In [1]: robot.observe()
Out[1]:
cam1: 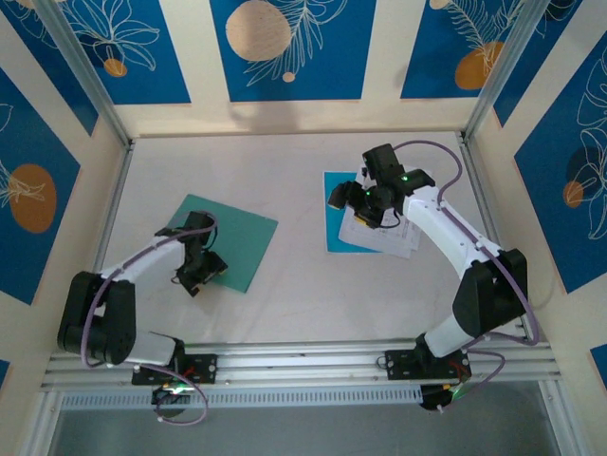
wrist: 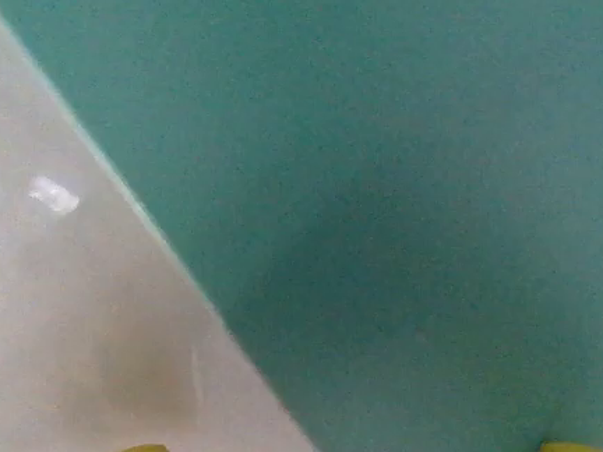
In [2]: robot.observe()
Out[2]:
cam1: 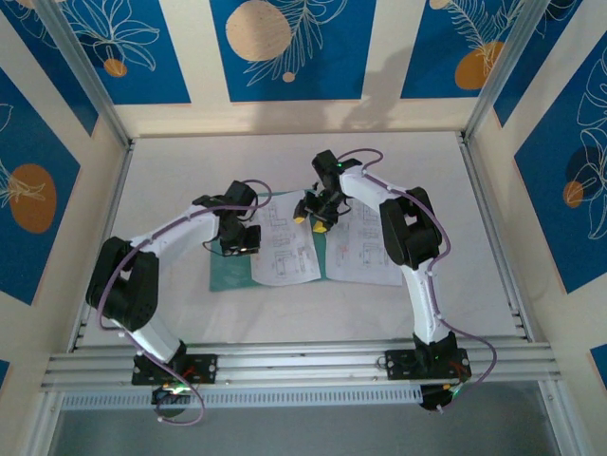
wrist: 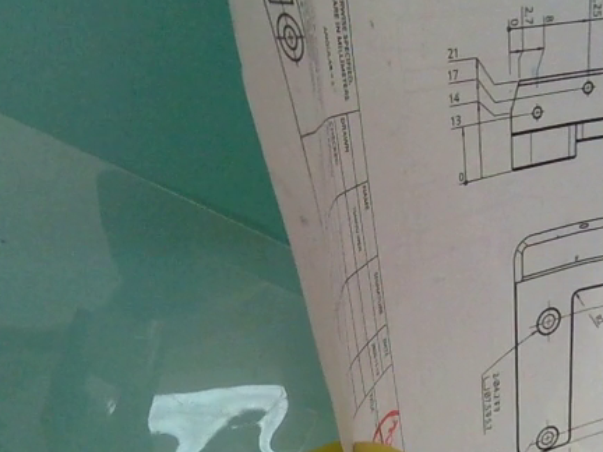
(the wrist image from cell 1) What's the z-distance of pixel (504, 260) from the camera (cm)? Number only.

8.8

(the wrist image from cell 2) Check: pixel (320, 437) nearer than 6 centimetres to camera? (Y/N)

N

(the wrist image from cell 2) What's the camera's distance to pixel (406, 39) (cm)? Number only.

12.6

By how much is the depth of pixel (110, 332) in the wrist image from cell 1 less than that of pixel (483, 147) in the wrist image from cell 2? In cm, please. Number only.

3.9

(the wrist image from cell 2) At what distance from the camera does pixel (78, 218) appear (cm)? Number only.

12.7

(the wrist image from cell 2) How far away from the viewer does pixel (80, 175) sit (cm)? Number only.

12.5

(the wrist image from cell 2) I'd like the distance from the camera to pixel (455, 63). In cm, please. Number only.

12.9

